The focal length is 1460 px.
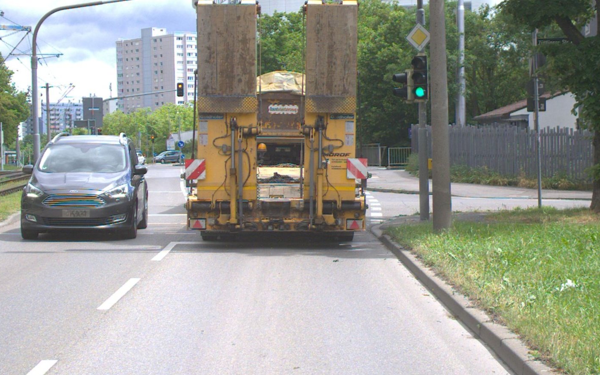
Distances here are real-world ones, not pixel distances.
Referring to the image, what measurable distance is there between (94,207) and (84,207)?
0.49 feet

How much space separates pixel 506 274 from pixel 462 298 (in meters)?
1.23

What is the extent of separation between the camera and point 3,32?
68861 millimetres

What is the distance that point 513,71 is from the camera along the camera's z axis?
74157mm

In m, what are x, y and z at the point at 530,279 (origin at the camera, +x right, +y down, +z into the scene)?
(2.15, 0.85, 13.66)

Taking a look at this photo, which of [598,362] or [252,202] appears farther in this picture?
[252,202]

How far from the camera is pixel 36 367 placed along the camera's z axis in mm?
10008

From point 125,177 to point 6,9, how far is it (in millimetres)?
47697

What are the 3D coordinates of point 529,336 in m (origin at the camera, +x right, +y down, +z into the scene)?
(1.65, 1.07, 10.56)

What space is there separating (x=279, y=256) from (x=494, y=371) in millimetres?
9744

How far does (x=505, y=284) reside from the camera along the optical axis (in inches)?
540

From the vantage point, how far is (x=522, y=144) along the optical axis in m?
48.6

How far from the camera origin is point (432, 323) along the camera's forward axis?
1253cm

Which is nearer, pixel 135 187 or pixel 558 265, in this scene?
pixel 558 265

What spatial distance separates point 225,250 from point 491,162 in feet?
99.4

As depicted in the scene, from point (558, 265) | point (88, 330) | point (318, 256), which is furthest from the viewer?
point (318, 256)

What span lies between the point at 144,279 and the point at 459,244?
4008 mm

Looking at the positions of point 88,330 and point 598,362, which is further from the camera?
point 88,330

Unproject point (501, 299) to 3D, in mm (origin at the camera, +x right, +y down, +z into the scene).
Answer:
(1726, 953, 12530)

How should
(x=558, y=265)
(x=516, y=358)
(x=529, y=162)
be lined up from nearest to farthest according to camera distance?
(x=516, y=358)
(x=558, y=265)
(x=529, y=162)

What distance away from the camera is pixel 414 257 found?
61.6ft

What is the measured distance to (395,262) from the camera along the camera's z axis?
18.8 meters

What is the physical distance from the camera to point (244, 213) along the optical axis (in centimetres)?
1999
